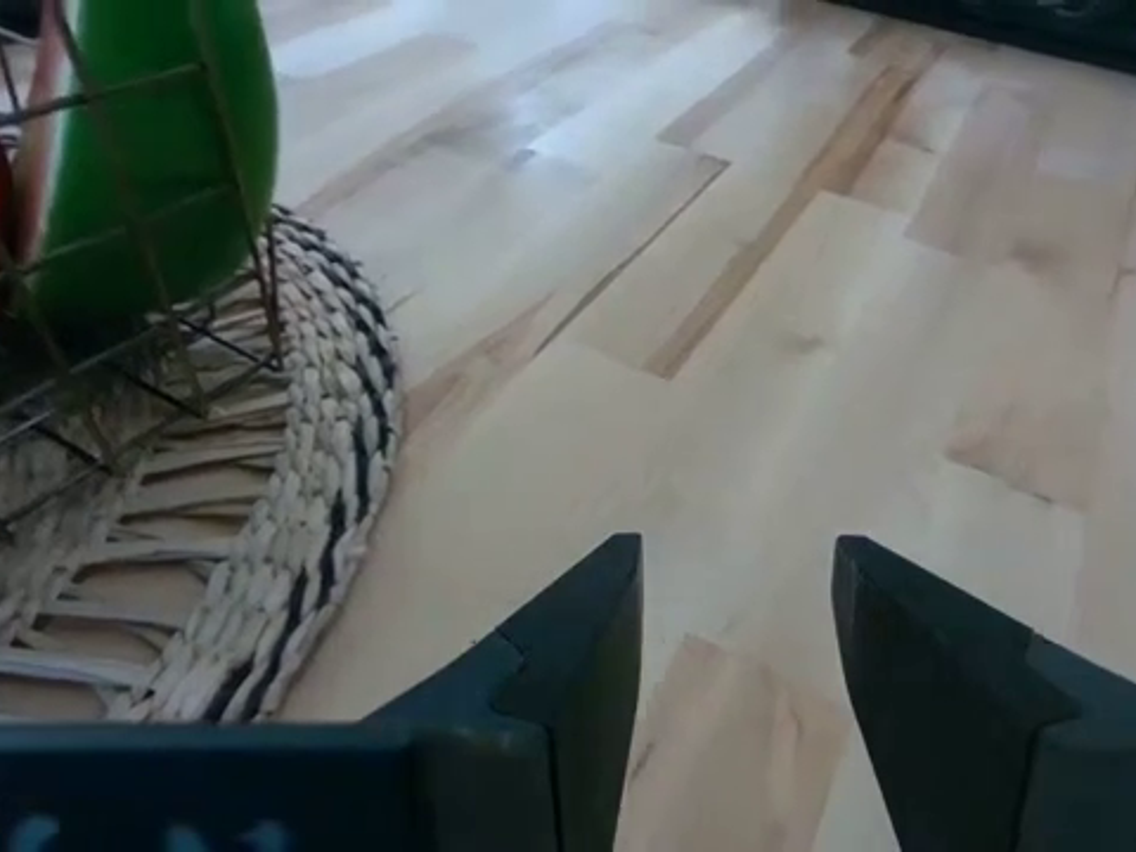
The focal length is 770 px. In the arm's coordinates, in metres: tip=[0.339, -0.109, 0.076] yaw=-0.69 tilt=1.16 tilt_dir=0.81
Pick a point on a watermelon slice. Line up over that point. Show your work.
Watermelon slice: pixel (147, 143)
Going straight down, the gripper lands at: (662, 774)
Offset right in the image ≈ -0.128 m
Offset up in the image ≈ 0.099 m
Image right, in the arm's axes = (cos(yaw), sin(yaw)) = (cos(-0.69), sin(-0.69)) = (0.771, -0.637)
Image up, in the arm's axes = (-sin(yaw), cos(yaw)) = (0.637, 0.771)
Move = offset right · image right + offset up · image up = -0.128 · (0.771, -0.637) + 0.099 · (0.637, 0.771) = (-0.036, 0.158) m
Target = tip + move = (0.339, -0.109) + (-0.036, 0.158) = (0.303, 0.049) m
Distance to move = √((-0.036)² + 0.158²) = 0.162 m
Lined up before the move (within 0.02 m)? 0.162 ≥ 0.02, so no
